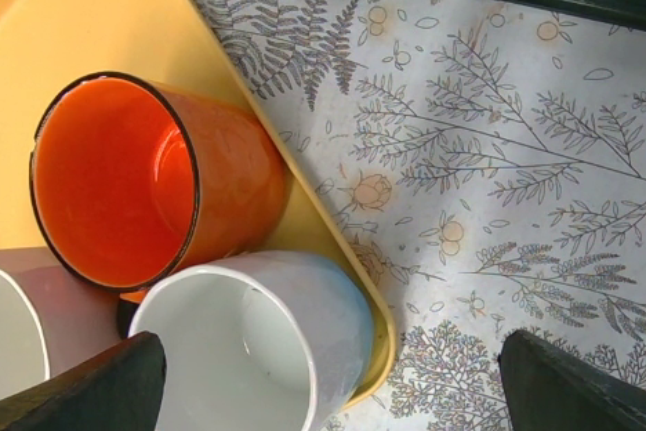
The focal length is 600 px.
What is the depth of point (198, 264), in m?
0.25
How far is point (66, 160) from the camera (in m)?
0.27
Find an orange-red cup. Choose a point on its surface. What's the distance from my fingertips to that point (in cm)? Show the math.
Where the fingertips would meet: pixel (332, 345), depth: about 14.9 cm
Orange-red cup: pixel (156, 169), depth: about 32.1 cm
Ahead = object depth - fingertip depth = 32.1 - 14.9 = 17.2 cm
Right of the fingertips: about -9.5 cm
Down from the fingertips: about -7.4 cm
Distance = sqrt(ahead^2 + right^2 + down^2) = sqrt(17.2^2 + (-9.5)^2 + (-7.4)^2) = 21.0 cm
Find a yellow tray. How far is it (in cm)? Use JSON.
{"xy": [87, 10], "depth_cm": 33.5}
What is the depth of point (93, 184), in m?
0.28
